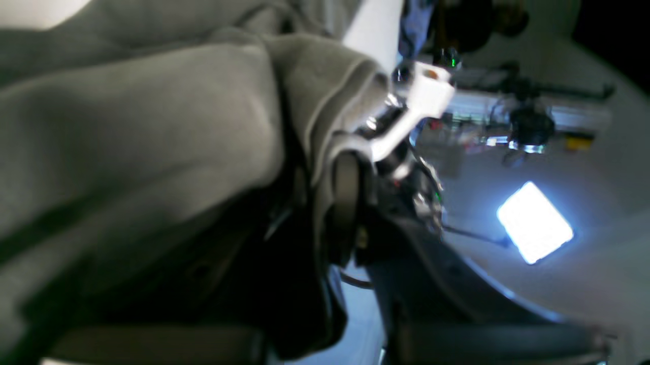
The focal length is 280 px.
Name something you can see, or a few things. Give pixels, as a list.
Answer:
- fabric (152,131)

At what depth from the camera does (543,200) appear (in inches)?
42.61
